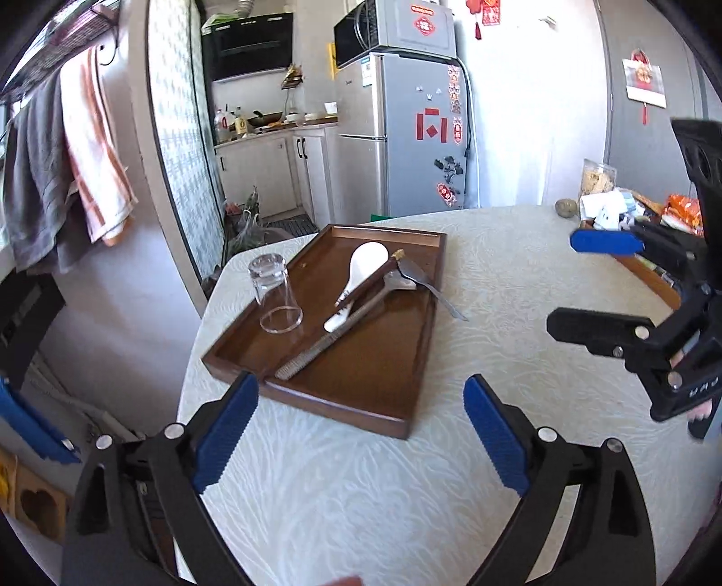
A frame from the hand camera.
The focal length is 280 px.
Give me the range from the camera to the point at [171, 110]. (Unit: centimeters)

Maybe 68.2 cm.

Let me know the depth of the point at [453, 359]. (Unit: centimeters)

Estimated at 22.8 cm.

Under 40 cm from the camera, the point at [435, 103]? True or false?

false

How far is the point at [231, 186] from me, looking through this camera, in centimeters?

Roughly 178.5 cm.

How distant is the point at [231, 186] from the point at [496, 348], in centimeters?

Estimated: 208.2 cm.

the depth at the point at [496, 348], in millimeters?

231 mm.

